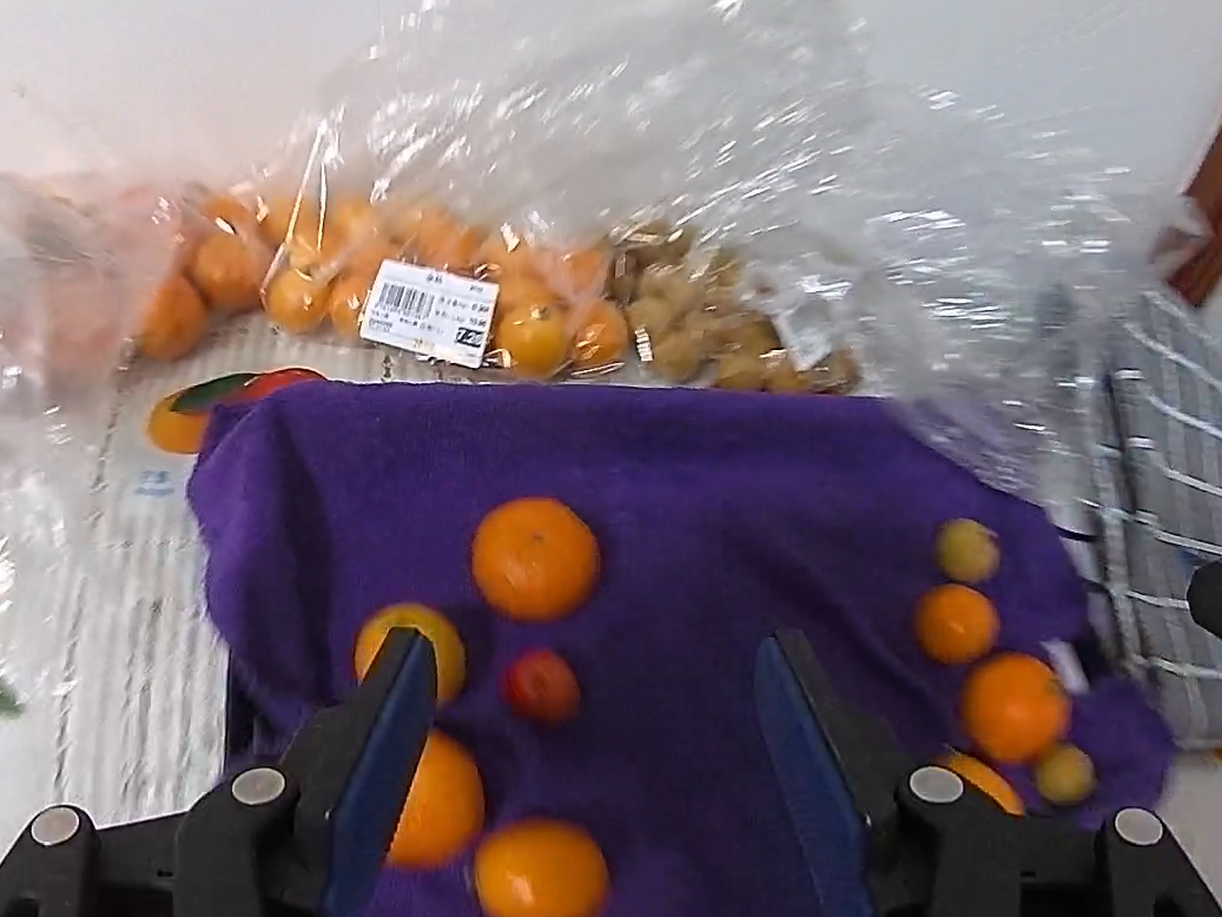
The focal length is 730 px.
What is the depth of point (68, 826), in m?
0.06
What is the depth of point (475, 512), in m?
0.27
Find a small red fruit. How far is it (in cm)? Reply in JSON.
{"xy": [539, 686], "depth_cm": 21.8}
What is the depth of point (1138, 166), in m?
0.45
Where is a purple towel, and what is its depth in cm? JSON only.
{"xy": [735, 516], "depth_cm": 29.4}
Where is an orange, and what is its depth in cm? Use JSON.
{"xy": [533, 554], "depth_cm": 23.5}
